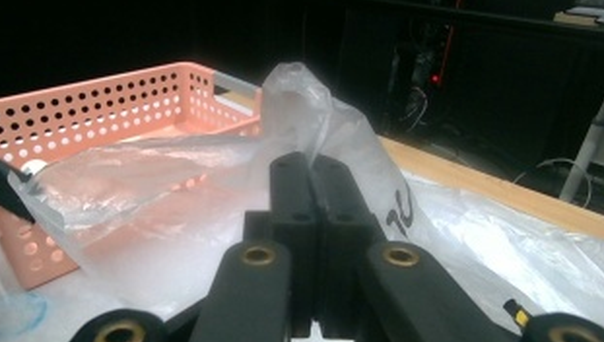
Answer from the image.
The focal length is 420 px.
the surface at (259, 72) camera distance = 151.8cm
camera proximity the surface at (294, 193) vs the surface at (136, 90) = the surface at (294, 193)
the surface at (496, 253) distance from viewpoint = 36.2cm
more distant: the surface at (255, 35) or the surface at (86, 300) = the surface at (255, 35)
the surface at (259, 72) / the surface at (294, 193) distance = 147.8cm
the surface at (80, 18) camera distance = 100.0cm
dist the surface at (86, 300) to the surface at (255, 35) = 129.3cm
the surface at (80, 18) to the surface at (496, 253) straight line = 104.9cm
